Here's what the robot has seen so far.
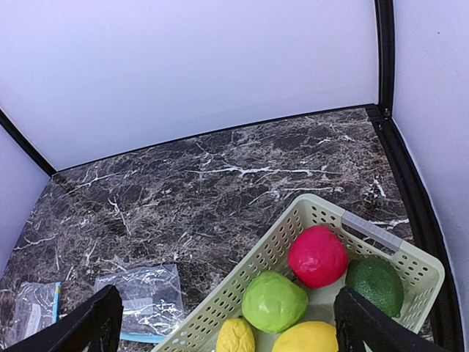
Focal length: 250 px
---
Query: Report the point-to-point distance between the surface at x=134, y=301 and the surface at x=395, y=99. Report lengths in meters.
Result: 0.664 m
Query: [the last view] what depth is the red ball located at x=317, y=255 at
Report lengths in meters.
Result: 0.264 m
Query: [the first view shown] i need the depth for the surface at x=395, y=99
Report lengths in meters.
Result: 0.455 m
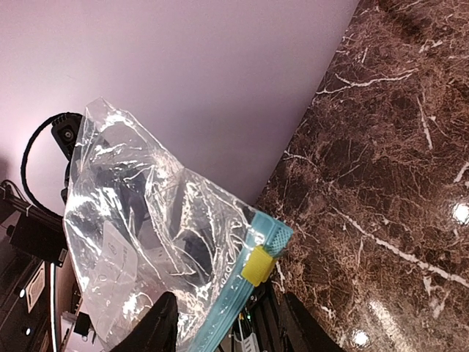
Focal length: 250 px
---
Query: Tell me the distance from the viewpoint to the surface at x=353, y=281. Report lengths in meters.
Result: 0.264 m
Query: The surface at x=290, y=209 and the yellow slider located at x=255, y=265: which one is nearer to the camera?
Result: the yellow slider located at x=255, y=265
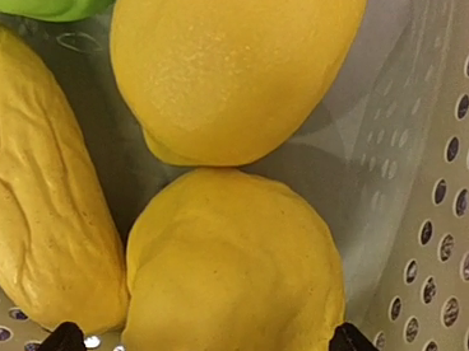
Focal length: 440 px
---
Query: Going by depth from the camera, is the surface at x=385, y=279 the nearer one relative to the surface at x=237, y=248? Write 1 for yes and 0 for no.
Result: 0
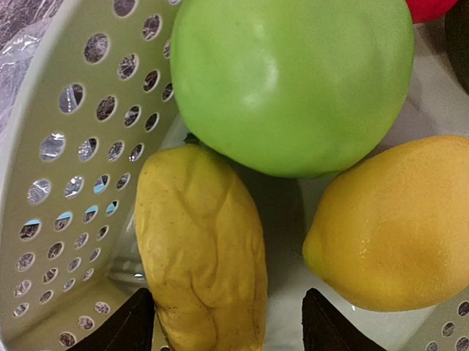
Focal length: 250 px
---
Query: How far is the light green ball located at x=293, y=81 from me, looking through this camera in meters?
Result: 0.050 m
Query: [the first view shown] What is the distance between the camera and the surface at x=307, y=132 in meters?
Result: 0.509 m
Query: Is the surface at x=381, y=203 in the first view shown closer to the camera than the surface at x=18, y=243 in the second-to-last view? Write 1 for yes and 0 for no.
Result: 0
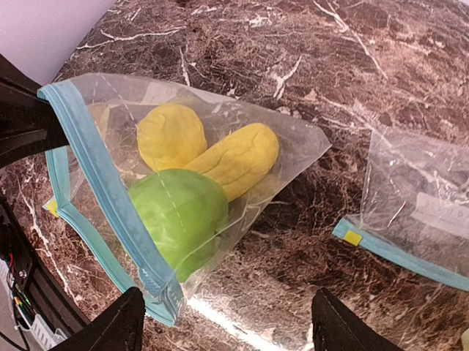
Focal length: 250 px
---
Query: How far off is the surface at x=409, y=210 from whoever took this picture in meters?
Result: 0.191 m
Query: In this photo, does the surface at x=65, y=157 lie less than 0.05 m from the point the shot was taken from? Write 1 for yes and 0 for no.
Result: 0
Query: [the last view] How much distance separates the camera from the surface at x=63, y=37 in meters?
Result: 0.415 m
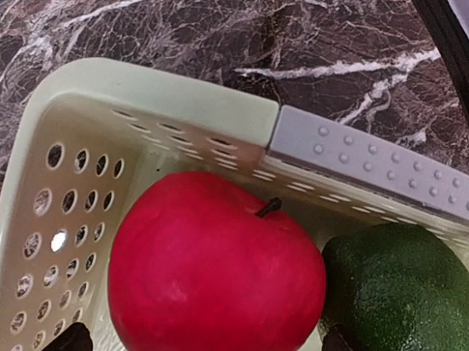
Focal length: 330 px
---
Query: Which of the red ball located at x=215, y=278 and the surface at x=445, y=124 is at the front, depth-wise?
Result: the red ball located at x=215, y=278
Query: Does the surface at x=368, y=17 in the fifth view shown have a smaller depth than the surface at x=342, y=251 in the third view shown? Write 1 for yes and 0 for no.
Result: 0
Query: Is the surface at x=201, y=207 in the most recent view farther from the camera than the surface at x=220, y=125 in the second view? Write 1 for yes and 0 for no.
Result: 0
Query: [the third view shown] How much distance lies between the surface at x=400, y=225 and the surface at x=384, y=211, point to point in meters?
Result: 0.009 m
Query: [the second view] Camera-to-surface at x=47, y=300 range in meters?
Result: 3.913 m
